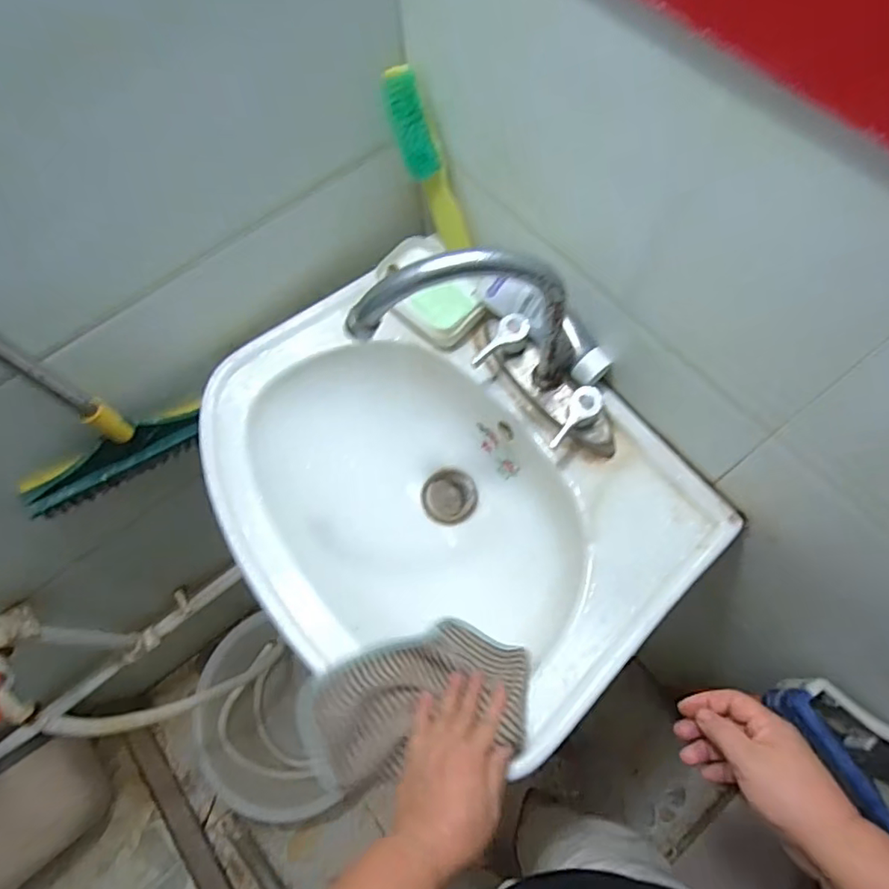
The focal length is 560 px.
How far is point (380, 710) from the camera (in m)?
0.452
